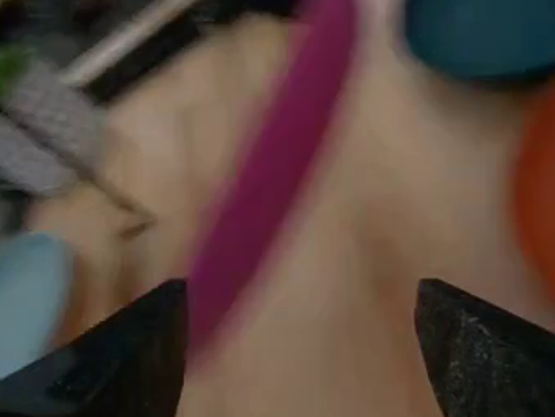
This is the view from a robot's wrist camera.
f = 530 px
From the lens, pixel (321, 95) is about 19.3 cm away.
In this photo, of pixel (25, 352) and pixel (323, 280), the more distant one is pixel (25, 352).
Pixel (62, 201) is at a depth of 61.3 cm.
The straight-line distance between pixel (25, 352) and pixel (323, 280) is 24.5 cm.
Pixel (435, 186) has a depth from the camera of 34.1 cm.
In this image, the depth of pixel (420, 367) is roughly 28.1 cm.
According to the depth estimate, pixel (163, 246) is 46.2 cm from the camera.
